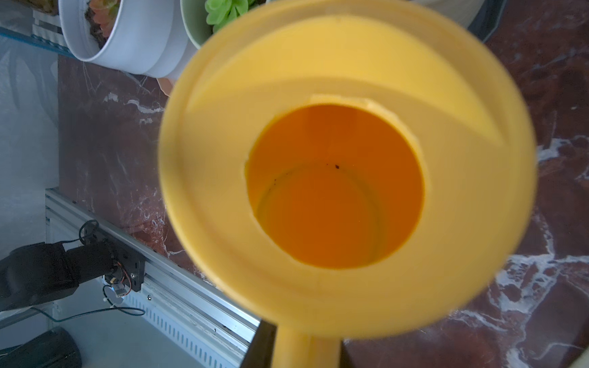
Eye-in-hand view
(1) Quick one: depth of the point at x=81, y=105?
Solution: Around 48.4 centimetres.
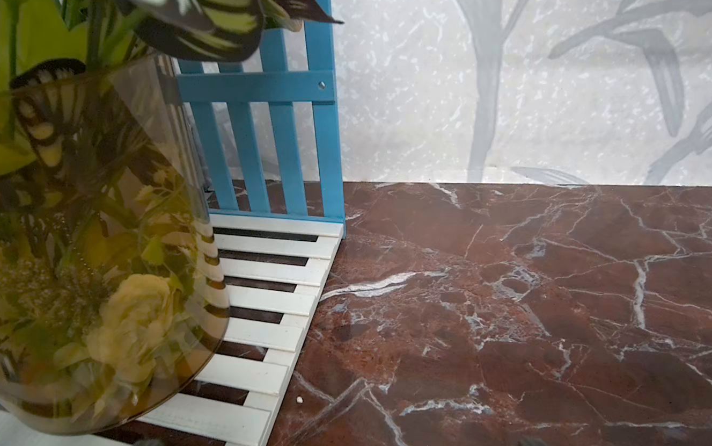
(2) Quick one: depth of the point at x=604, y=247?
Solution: Around 33.9 centimetres.
